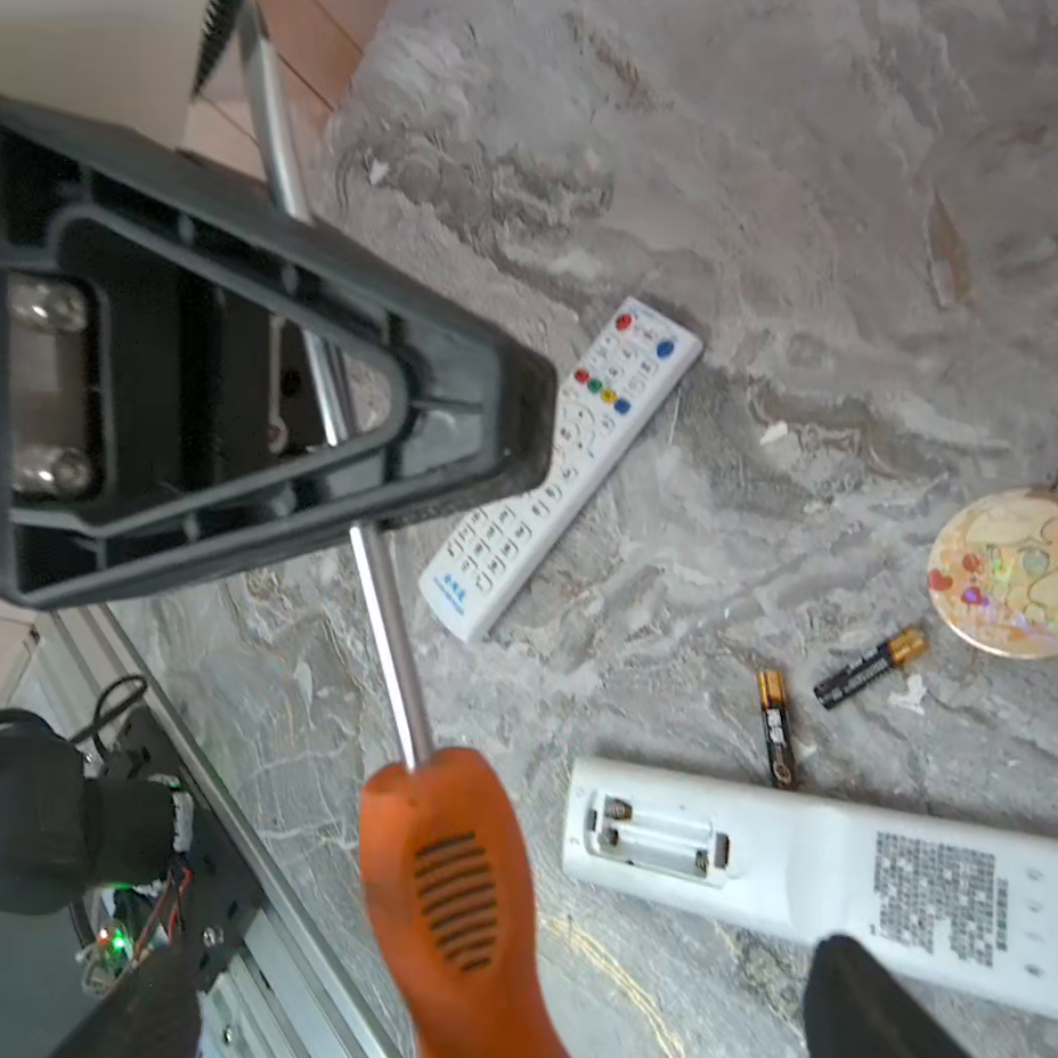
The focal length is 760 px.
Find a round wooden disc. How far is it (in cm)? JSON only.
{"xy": [1024, 559], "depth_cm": 26.8}
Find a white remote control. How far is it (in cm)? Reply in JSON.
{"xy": [644, 350], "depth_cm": 37.3}
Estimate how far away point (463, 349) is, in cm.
8.6
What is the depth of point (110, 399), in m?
0.110
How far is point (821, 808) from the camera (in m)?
0.277
